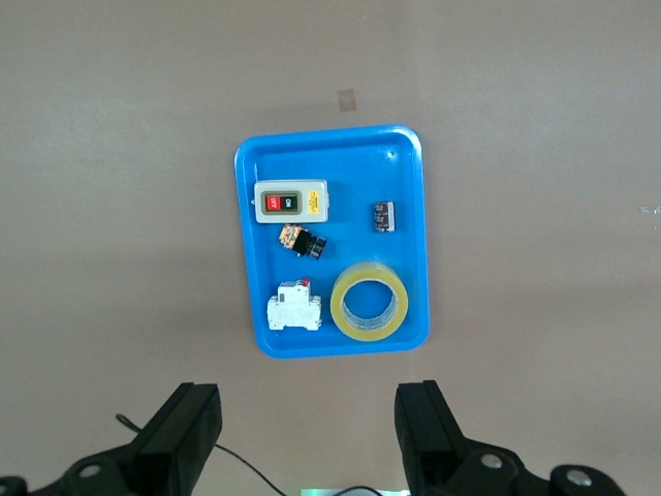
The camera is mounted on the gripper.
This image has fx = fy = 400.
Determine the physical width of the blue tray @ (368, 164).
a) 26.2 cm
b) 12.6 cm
a
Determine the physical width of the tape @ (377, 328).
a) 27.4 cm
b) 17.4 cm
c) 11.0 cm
c
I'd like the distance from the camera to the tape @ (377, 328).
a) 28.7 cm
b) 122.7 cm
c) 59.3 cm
c
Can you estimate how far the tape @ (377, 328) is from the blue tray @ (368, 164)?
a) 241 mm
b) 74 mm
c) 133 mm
a
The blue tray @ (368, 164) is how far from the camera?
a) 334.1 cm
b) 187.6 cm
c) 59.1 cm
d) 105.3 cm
c
